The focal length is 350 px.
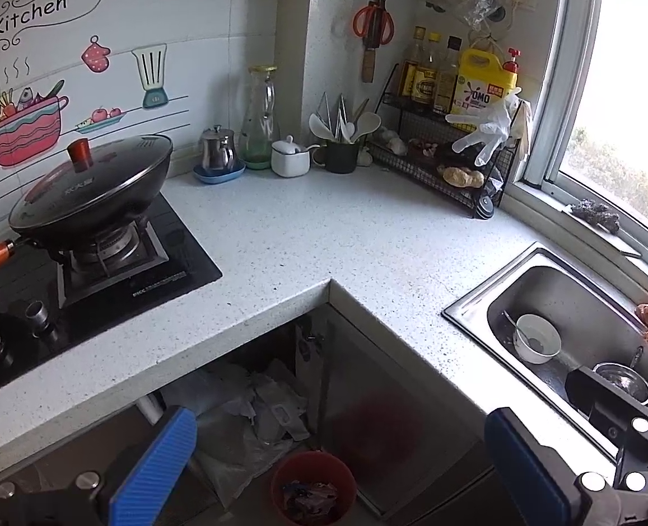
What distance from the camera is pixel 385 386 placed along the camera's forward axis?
534 millimetres

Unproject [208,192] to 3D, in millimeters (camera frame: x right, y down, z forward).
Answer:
(-266, -167, 753)

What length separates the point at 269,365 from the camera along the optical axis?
2.858ft

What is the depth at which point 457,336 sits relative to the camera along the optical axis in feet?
1.487

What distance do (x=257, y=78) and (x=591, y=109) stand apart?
836 millimetres

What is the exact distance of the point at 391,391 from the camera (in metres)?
0.527

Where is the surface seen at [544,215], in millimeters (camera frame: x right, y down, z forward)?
(550, -137, 729)

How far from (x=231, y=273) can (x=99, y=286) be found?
228 mm

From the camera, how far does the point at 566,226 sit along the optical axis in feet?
2.250

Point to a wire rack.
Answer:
(444, 177)

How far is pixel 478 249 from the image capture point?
0.642 meters

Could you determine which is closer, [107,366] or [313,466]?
[107,366]

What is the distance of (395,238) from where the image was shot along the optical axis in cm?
64.3

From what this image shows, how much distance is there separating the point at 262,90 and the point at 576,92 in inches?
30.48

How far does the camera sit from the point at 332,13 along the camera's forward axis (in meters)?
0.682

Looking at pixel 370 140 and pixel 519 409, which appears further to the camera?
pixel 370 140

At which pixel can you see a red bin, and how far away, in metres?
(313, 490), 0.823 metres

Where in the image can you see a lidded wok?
[92,193]

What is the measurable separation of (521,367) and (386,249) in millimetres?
310

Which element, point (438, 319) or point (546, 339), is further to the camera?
point (546, 339)
